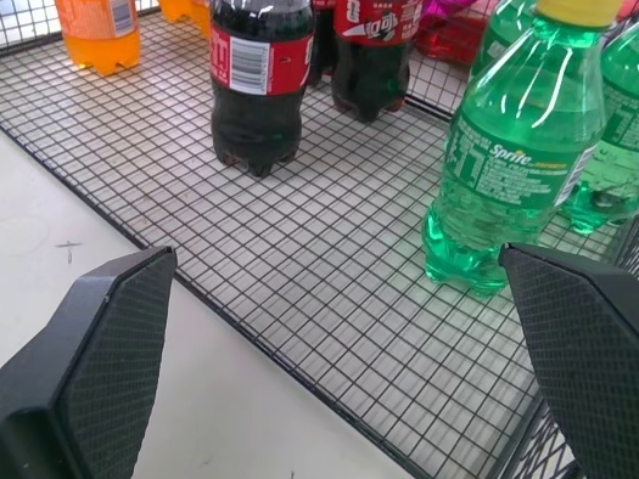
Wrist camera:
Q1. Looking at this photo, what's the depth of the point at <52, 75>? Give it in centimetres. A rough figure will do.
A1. 40

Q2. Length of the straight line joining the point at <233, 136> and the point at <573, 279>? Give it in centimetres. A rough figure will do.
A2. 26

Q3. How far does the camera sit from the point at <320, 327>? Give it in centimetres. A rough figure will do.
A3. 26

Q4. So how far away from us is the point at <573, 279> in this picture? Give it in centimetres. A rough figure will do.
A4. 8

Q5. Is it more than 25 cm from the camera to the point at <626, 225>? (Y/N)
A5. Y

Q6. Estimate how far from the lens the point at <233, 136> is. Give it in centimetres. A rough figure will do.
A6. 31

